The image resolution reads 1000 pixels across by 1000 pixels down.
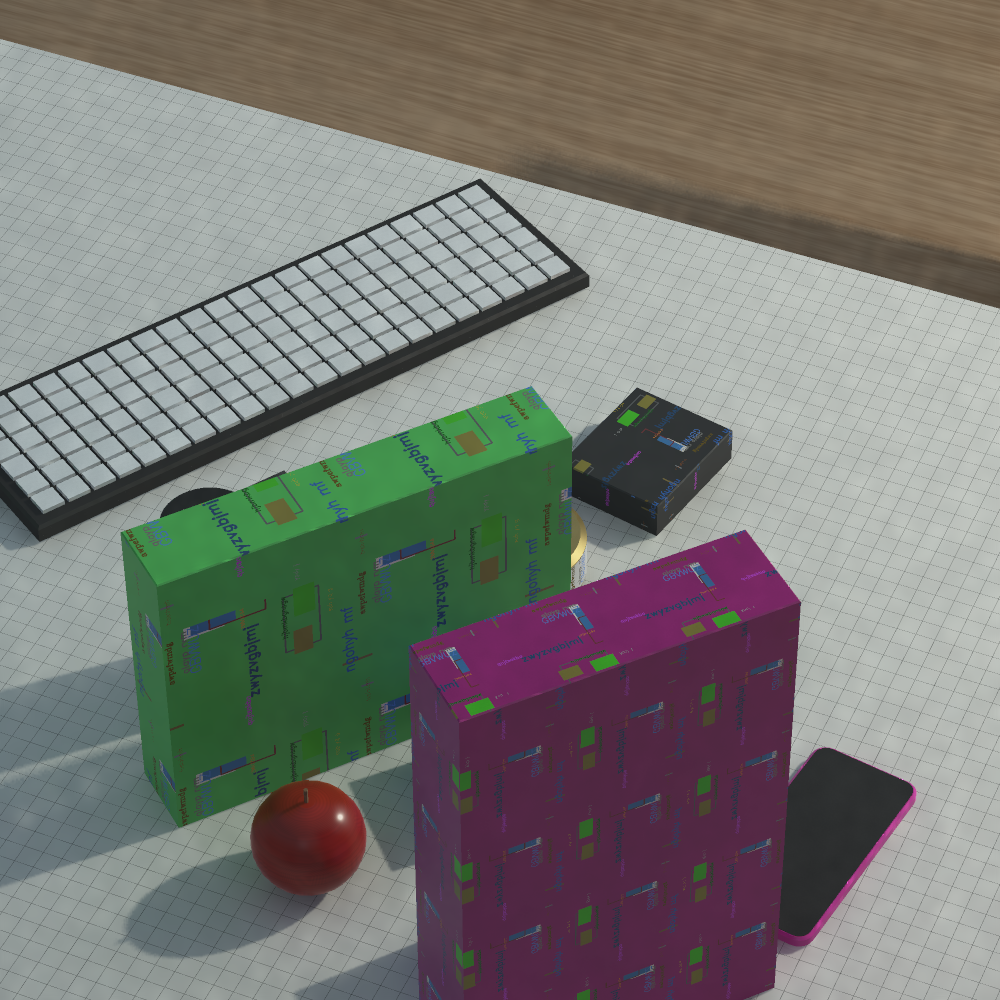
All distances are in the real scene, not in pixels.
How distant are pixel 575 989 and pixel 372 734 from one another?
0.887 ft

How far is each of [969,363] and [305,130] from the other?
1.710ft

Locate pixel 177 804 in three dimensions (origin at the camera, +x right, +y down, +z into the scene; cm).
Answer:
(-19.0, 17.9, 226.7)

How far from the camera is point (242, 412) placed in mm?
2523

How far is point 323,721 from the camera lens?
2284 millimetres

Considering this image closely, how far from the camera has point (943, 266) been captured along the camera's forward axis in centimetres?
378.4

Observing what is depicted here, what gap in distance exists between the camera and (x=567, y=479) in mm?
2253

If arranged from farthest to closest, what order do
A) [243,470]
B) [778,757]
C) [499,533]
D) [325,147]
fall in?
[325,147], [243,470], [499,533], [778,757]

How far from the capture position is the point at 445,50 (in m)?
4.044

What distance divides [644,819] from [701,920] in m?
0.108

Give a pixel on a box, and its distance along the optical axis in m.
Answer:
(608, 786), 2.004 m

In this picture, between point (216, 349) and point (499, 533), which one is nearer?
point (499, 533)

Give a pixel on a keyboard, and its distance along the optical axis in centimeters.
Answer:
(270,354), 256.5 centimeters

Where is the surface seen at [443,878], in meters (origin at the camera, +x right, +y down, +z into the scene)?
(-0.030, 0.199, 2.029)

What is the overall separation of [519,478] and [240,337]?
404mm

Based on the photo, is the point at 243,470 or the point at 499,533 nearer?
the point at 499,533

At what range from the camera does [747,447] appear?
8.273 feet

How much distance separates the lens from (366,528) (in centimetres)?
219.6

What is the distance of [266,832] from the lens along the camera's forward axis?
2.211m
